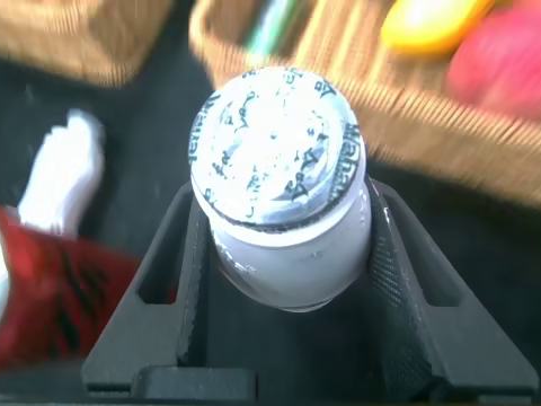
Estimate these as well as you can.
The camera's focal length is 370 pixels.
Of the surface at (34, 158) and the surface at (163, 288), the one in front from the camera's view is the surface at (163, 288).
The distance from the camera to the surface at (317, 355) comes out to 22.1 cm.
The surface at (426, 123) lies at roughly 20.2 cm from the camera.
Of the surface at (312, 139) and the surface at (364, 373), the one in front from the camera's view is the surface at (312, 139).
